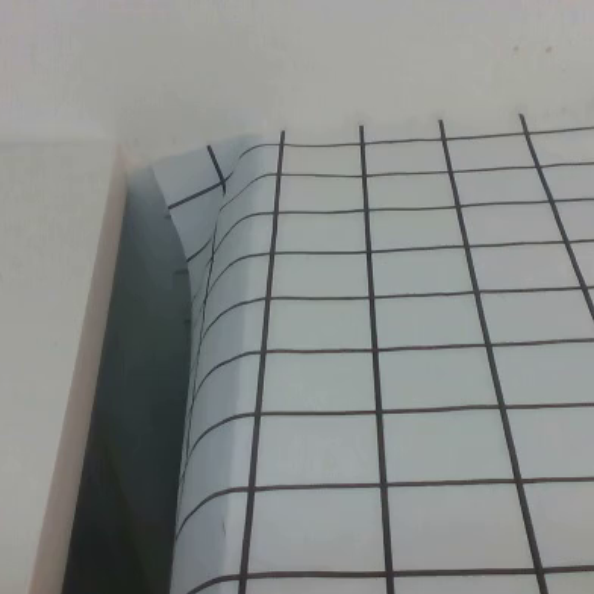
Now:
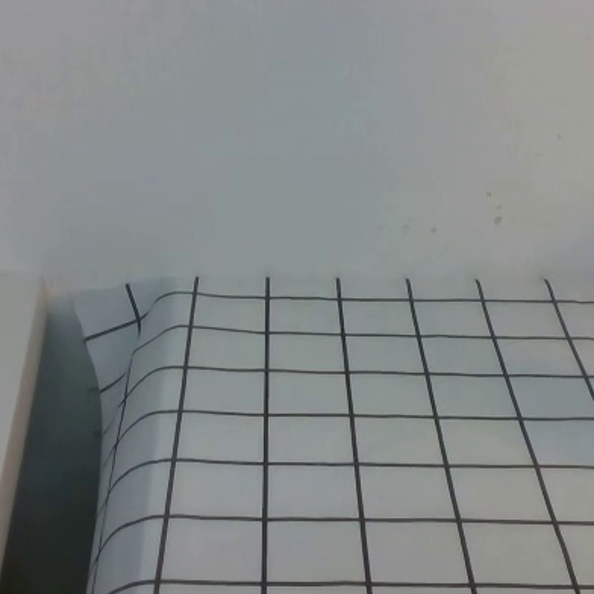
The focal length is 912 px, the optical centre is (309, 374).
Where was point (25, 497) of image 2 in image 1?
[118, 394]
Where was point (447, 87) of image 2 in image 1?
out of view
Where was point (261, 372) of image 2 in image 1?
[360, 212]
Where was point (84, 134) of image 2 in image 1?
out of view
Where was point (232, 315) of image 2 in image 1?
[324, 163]
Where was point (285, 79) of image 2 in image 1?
out of view
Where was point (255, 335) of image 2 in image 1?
[351, 179]
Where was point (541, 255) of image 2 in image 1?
out of view
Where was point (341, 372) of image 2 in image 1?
[452, 206]
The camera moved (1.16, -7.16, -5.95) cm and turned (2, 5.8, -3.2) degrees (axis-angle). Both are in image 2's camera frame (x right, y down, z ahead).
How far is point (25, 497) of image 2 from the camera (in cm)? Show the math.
Same point in image 1: (118, 394)
Lens distortion: small
Corrected for the turn = (118, 394) rotated by (-2, -5.8, 3.2) degrees = (17, 413)
Disparity in y = 413 - 497 = -84 px
Pixels from centre = 413 - 374 = 39 px
Depth = (focal length · move down - pixels from centre · move ahead) / disparity = (912 · (-7.16) - 39 · (-5.95)) / (-84) = (-6529.92 - (-232.05)) / (-84) = -6297.87 / (-84) = 75.0 cm
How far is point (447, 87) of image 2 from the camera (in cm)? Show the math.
Same point in image 1: out of view, so can't triangulate
Depth by eye ≈ 58.9 cm
